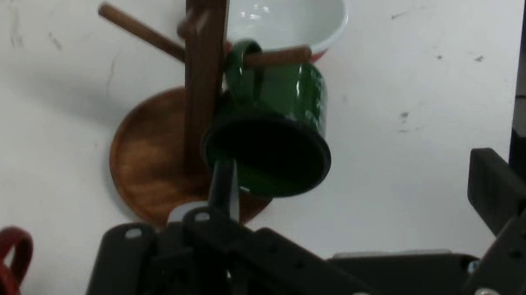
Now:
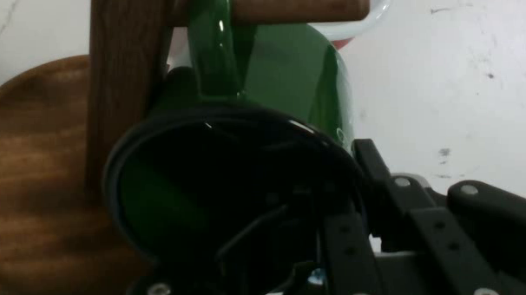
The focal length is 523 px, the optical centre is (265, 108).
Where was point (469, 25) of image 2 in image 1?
[421, 23]
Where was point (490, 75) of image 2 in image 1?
[440, 57]
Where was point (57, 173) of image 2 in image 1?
[166, 157]
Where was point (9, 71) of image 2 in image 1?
[125, 105]
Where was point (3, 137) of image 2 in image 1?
[134, 142]
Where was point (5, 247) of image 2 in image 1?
[148, 198]
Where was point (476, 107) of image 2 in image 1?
[427, 81]
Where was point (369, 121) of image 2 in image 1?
[350, 103]
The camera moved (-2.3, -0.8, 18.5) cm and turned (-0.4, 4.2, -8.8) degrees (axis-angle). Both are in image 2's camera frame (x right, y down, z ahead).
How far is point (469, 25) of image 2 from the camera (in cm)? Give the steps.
In image 1: (421, 23)
Lens distortion: small
With the camera's turn undone = (421, 23) rotated by (0.4, -4.2, 8.8) degrees = (391, 42)
Parallax in x = 391 - 469 = -78 px
Pixels from centre = 391 - 265 = 126 px
Depth = (focal length * move right - pixels from centre * move ahead) / parallax = (523 * (-2.3) - 126 * 18.5) / (-78) = (-1202.9 - 2331) / (-78) = -3533.9 / (-78) = 45.3 cm
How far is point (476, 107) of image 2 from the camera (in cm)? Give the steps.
In image 1: (427, 81)
Lens distortion: small
With the camera's turn undone = (427, 81) rotated by (0.4, -4.2, 8.8) degrees = (388, 100)
Parallax in x = 388 - 476 = -88 px
Pixels from centre = 388 - 265 = 123 px
Depth = (focal length * move right - pixels from centre * move ahead) / parallax = (523 * (-2.3) - 123 * 18.5) / (-88) = (-1202.9 - 2275.5) / (-88) = -3478.4 / (-88) = 39.5 cm
